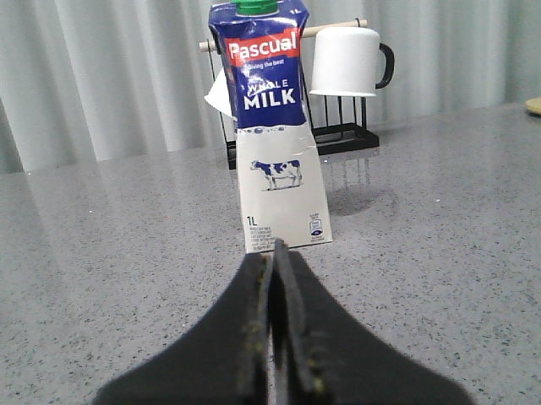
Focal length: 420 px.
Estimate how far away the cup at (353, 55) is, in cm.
52.5
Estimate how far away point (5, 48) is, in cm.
67.5
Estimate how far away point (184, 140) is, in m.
0.768
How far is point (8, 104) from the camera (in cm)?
70.1
